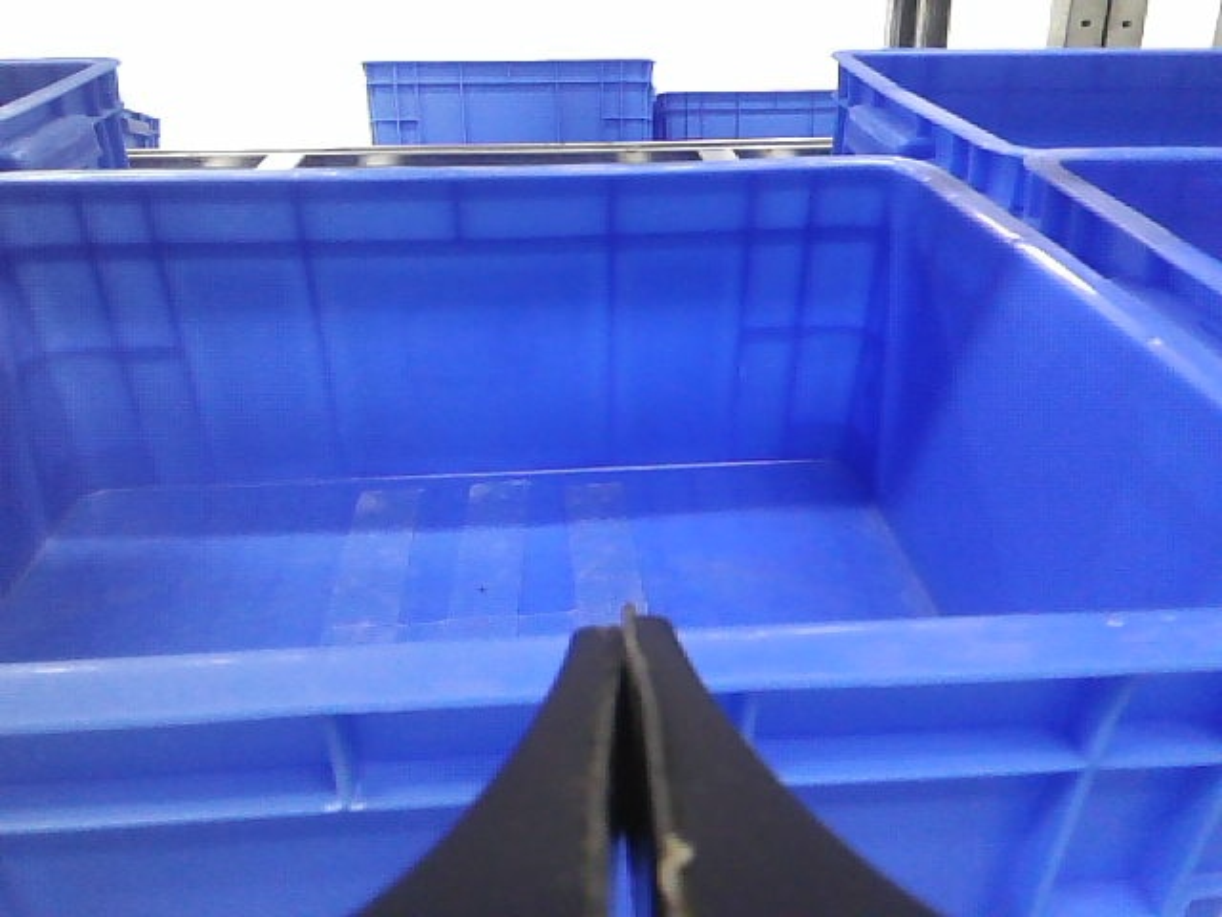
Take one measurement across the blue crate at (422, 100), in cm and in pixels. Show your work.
Real size ~ 43.7 cm
Edge pixels: (369, 103), (652, 100)
Apparent size = sqrt((652 - 369)**2 + (103 - 100)**2) = 283 px
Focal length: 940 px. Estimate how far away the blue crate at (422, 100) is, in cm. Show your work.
Depth = focal length * real size / apparent size = 940 * 43.7 / 283 = 145.2 cm
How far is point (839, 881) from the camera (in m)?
0.06
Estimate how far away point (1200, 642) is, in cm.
16.1
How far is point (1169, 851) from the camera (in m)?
0.20
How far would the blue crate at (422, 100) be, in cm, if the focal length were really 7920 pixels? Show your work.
Depth = focal length * real size / apparent size = 7920 * 43.7 / 283 = 1223.0 cm
